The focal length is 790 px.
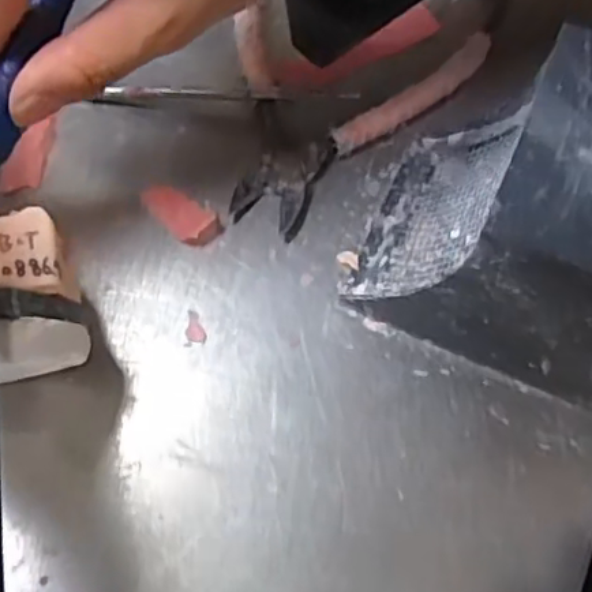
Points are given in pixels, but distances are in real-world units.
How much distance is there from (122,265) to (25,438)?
0.237 ft

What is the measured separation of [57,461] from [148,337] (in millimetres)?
53

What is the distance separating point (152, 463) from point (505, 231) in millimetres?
141

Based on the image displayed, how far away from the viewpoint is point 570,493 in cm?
27.4

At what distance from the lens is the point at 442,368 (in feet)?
0.95

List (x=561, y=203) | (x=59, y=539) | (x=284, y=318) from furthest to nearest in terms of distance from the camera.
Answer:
(x=284, y=318) > (x=59, y=539) > (x=561, y=203)

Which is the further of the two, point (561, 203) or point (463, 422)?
point (463, 422)

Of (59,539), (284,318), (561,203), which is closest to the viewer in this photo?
(561,203)

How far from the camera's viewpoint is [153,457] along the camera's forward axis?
27.1cm

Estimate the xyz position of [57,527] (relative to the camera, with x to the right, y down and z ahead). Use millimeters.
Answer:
(-79, 77, 261)

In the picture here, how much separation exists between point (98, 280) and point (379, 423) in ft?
0.39

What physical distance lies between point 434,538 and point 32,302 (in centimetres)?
15.0

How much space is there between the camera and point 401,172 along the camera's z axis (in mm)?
322

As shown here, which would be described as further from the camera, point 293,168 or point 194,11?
point 293,168

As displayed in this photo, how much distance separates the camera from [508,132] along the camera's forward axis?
0.944 ft

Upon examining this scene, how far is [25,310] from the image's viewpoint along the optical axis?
0.22 metres

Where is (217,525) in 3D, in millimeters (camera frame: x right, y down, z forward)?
(-26, 77, 263)

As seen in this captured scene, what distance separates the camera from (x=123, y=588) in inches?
9.91

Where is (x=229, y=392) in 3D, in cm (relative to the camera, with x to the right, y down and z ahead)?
(-2.4, 3.4, 28.2)

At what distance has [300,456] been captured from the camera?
0.900 feet

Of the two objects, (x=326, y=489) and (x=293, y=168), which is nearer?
(x=326, y=489)

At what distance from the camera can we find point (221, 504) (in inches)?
10.48

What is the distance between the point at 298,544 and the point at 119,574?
58 mm
